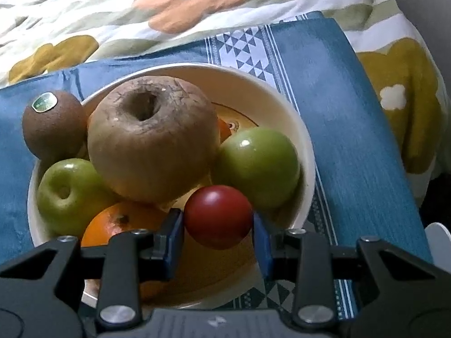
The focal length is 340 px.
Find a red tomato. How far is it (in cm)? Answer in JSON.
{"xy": [218, 216], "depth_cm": 12.9}
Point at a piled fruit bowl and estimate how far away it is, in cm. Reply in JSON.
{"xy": [301, 140], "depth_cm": 21.1}
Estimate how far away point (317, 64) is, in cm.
29.6
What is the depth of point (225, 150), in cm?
19.0
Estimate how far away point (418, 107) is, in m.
0.482
